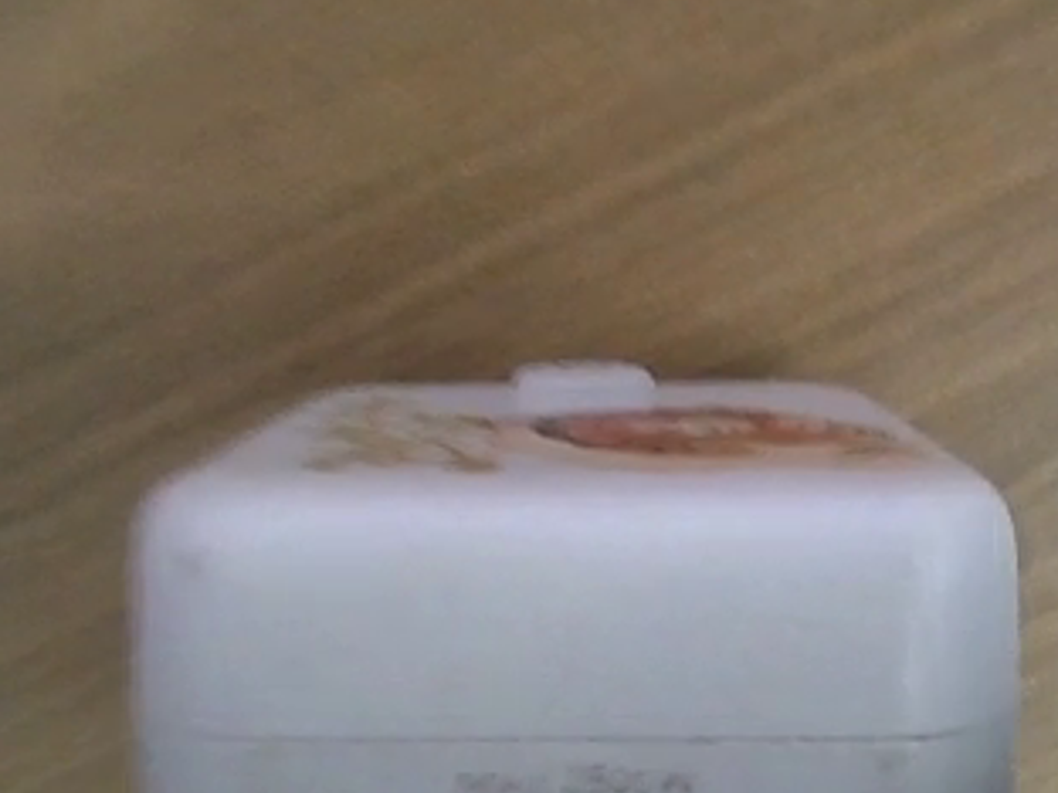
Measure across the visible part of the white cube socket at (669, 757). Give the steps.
True size ≈ 5.4 cm
Endpoints: (137, 757), (1015, 757)
Size in the image = 1015 - 137 = 878 px
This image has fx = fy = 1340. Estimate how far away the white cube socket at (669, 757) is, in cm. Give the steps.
Depth = focal length × true size / size in the image = 1340 × 5.4 / 878 = 8.2 cm
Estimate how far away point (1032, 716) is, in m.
0.14
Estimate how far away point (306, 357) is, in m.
0.14
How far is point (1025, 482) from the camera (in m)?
0.13
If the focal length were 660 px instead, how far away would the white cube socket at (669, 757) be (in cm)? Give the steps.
Depth = focal length × true size / size in the image = 660 × 5.4 / 878 = 4.1 cm
